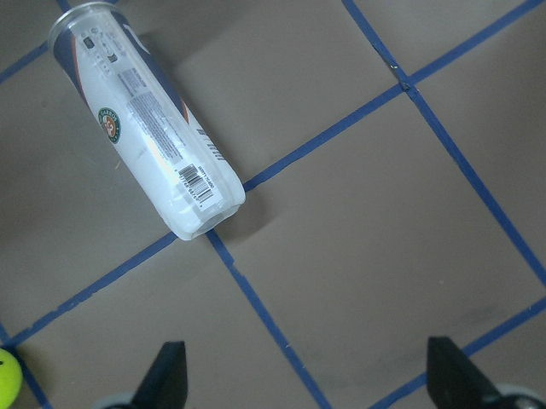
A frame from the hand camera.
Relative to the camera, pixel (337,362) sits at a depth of 37.8cm.
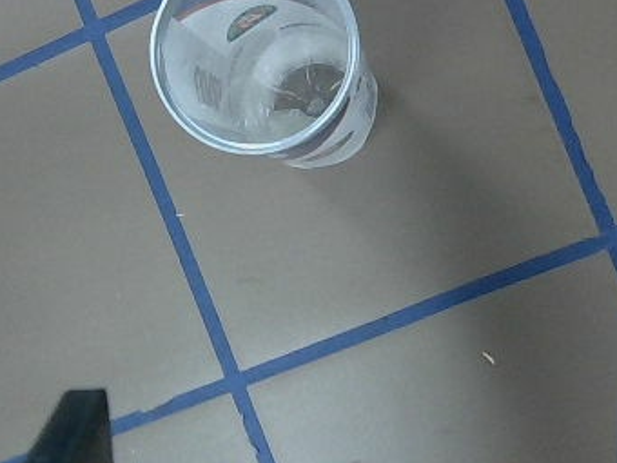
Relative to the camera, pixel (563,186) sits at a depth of 49.2cm.
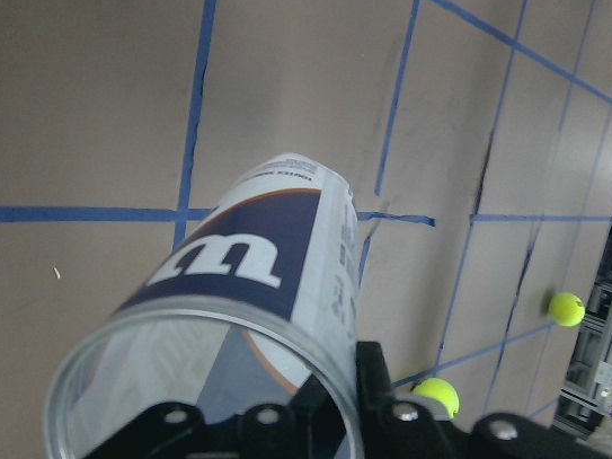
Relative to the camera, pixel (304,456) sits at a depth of 8.8cm.
